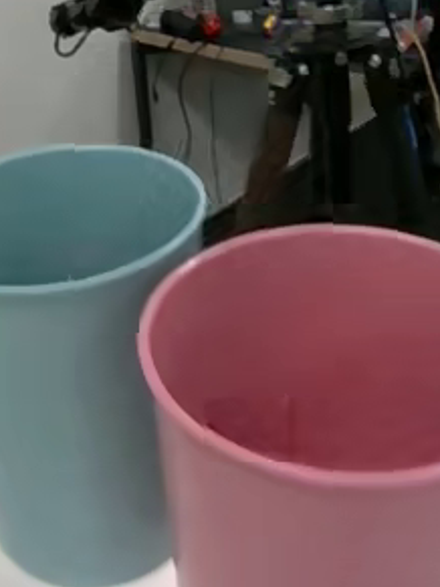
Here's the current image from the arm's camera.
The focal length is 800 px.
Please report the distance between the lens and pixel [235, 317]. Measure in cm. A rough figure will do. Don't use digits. Forty-one centimetres
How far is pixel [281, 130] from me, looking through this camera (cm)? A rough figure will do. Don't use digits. Ninety-one centimetres
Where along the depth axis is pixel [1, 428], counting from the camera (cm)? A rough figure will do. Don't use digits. Forty-two centimetres
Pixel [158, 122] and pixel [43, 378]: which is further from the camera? Pixel [158, 122]
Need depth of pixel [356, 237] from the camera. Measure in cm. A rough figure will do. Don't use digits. Thirty-nine centimetres
